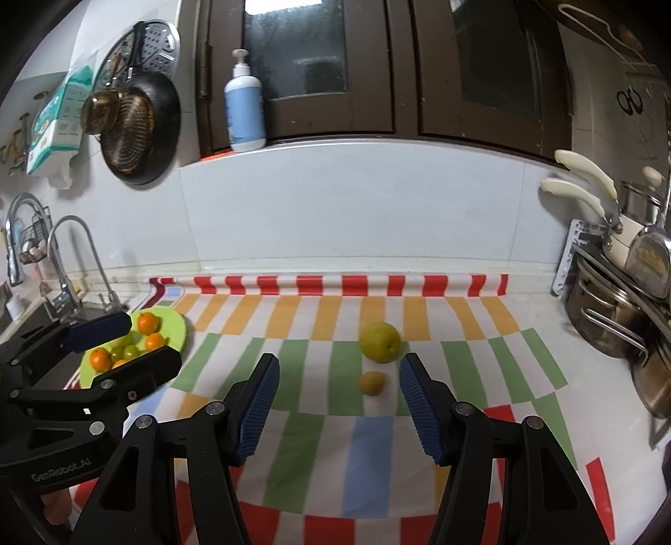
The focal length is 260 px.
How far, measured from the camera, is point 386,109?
0.352m

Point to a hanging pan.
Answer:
[138,129]

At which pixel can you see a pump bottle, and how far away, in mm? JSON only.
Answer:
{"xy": [246, 112], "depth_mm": 317}

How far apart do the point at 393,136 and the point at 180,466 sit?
543 mm

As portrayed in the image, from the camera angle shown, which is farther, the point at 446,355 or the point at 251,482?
the point at 446,355

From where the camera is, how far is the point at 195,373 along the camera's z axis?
0.292 meters

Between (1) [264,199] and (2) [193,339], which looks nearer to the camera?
(2) [193,339]

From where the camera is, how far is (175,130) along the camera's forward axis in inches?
12.09

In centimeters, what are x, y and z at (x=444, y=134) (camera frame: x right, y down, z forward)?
(18.2, -26.4, 36.1)

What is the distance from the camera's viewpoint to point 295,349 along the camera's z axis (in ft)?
1.093

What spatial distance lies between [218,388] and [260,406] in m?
0.234

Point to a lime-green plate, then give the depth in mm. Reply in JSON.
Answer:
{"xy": [179, 330], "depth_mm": 341}

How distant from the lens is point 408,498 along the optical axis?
16.2cm

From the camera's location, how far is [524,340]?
0.297 m

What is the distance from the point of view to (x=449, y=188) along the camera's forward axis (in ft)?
1.155

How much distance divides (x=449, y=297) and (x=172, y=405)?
446mm

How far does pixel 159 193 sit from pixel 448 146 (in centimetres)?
51.3

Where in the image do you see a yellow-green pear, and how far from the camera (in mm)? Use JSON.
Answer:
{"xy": [380, 339], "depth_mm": 290}

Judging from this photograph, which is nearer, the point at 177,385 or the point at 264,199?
the point at 177,385

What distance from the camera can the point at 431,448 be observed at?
0.068 m

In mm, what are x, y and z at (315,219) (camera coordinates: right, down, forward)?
(-37, -109, 399)

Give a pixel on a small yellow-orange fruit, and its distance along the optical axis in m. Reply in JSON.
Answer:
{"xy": [373, 382], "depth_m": 0.259}
